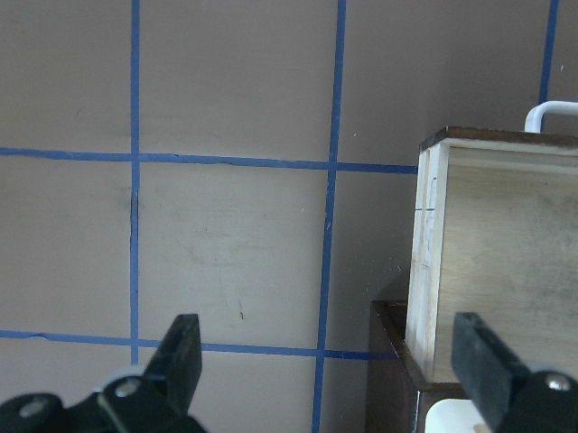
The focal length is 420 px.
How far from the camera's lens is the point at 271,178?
509 millimetres

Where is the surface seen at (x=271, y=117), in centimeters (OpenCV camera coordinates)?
(-2.9, -11.6, 50.0)

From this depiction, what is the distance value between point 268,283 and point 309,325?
73mm

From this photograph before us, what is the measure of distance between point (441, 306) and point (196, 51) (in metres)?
0.39

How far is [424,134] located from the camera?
498mm

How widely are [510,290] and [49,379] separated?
0.56m

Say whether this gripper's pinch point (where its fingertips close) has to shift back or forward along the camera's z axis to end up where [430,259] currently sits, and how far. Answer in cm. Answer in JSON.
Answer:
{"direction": "forward", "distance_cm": 19.3}

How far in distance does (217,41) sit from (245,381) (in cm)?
41.8

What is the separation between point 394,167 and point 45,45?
0.44 metres

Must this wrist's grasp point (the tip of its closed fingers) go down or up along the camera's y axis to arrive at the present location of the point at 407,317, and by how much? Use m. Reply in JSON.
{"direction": "down", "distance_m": 0.058}

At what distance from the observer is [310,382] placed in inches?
21.14

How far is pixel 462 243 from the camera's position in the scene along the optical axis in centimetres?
39.3

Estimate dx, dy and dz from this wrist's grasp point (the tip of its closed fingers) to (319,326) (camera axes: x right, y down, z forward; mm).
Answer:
(17, 100, 369)

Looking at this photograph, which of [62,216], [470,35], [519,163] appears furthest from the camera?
[62,216]

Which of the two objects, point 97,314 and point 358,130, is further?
point 97,314

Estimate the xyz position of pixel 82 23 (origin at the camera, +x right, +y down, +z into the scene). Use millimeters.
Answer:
(-250, -227, 493)

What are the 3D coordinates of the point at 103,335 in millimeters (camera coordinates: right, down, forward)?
(-246, 152, 537)

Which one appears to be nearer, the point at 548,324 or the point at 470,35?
the point at 548,324

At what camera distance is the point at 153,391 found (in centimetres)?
10.0

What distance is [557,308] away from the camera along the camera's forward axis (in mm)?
393

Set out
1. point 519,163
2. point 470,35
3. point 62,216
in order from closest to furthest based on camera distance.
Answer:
point 519,163
point 470,35
point 62,216

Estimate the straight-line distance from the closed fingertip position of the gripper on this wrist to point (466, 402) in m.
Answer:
0.21

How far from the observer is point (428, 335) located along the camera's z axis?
0.35 metres

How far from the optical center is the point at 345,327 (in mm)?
527

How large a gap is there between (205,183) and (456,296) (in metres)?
0.31

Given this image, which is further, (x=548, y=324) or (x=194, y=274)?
(x=194, y=274)

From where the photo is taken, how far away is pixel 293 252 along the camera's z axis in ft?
1.70
